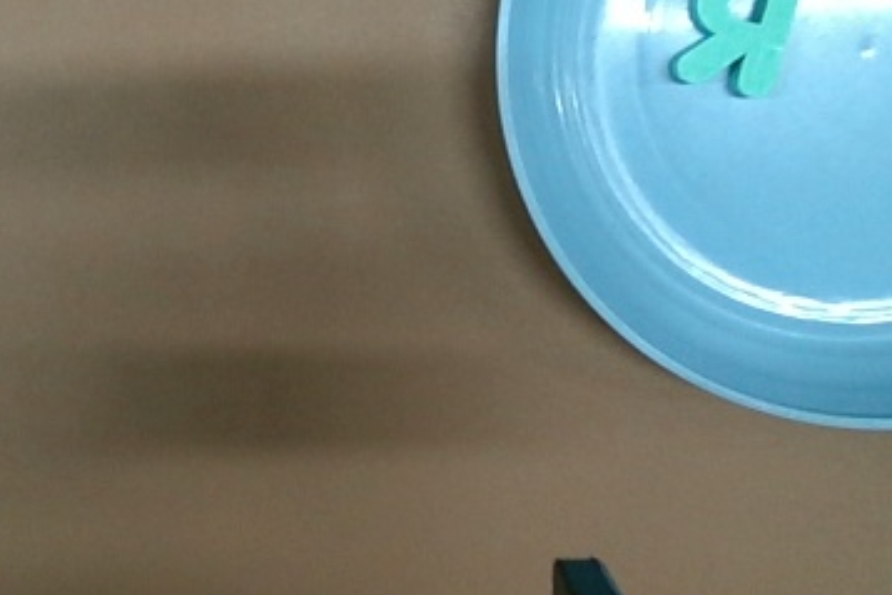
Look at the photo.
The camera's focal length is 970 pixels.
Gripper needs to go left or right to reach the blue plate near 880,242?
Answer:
right
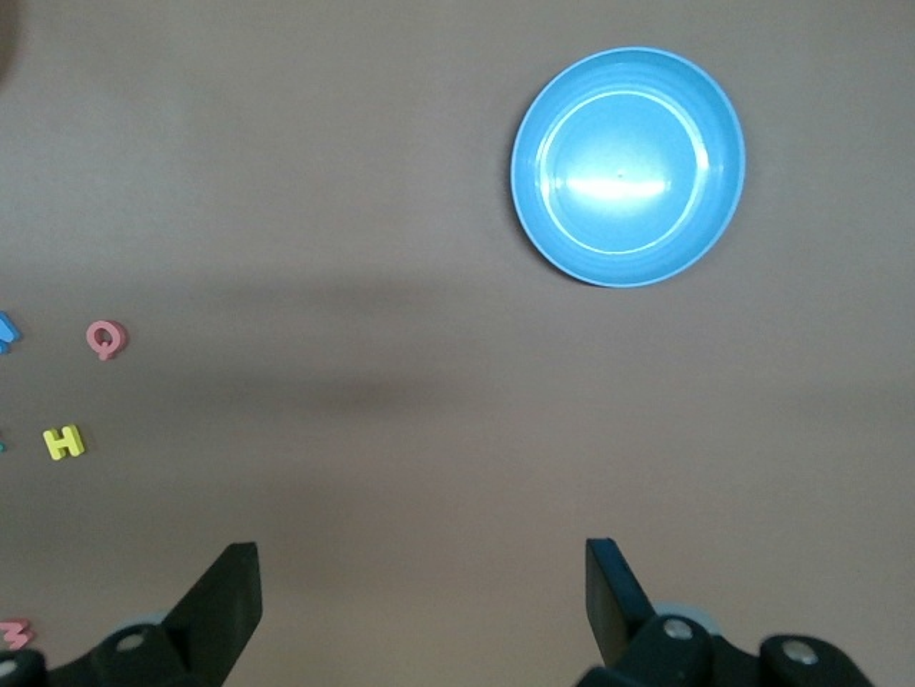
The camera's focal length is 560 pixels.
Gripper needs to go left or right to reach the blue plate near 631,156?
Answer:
right
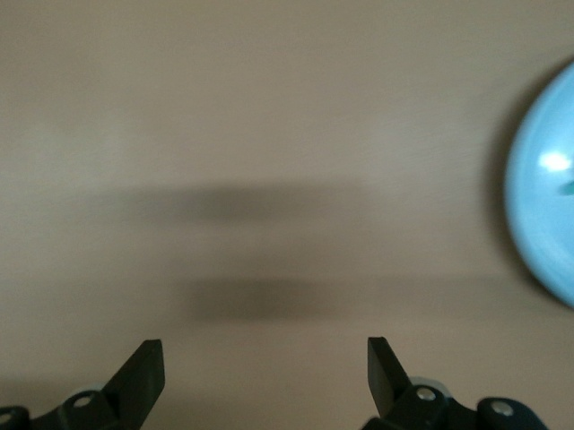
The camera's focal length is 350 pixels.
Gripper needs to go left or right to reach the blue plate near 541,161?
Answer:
right
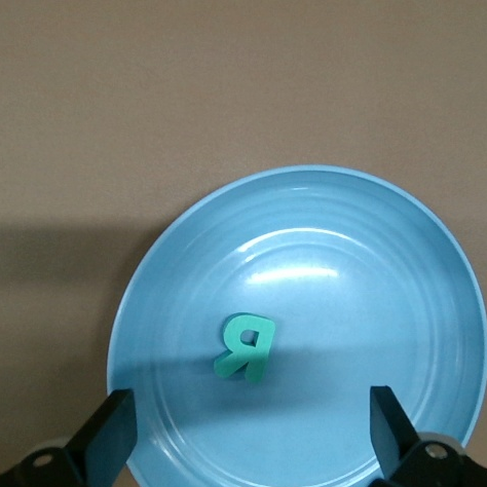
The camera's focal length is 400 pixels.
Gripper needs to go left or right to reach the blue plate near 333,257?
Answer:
right
